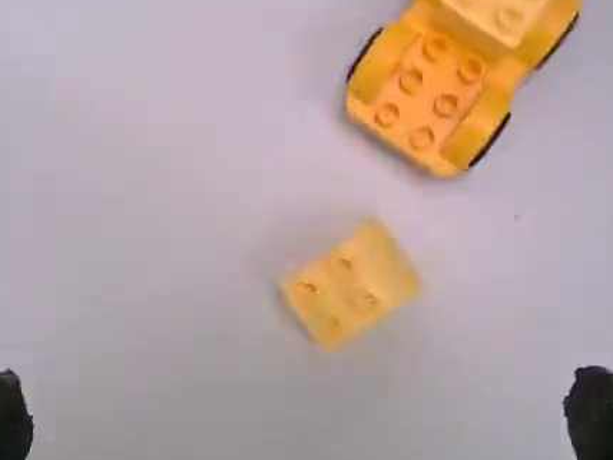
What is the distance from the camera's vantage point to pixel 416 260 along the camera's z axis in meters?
0.230

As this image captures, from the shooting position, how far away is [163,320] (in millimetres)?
233

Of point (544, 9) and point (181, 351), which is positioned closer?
point (544, 9)

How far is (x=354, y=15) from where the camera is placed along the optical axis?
0.233m

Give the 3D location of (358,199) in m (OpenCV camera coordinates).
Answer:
(0.021, -0.013, 0.231)

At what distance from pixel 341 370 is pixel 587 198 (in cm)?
12.3

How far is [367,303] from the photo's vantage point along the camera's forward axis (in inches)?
8.26

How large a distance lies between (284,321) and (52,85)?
0.466 feet

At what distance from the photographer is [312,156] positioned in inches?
9.14

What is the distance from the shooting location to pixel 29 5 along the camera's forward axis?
0.237m

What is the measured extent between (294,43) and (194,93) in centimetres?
4.8

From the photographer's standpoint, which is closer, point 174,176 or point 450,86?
point 450,86

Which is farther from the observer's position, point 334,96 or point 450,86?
point 334,96

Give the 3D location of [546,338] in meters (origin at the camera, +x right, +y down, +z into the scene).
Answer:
(0.097, 0.044, 0.228)

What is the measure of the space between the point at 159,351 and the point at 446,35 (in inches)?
6.68

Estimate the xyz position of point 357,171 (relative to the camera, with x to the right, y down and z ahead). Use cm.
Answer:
(2.1, -2.4, 23.2)

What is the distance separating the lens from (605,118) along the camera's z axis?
0.229 m

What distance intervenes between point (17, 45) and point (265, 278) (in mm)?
149

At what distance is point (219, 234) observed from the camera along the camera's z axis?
23.3 cm

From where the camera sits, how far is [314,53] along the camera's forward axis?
233mm

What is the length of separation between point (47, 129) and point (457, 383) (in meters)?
0.201
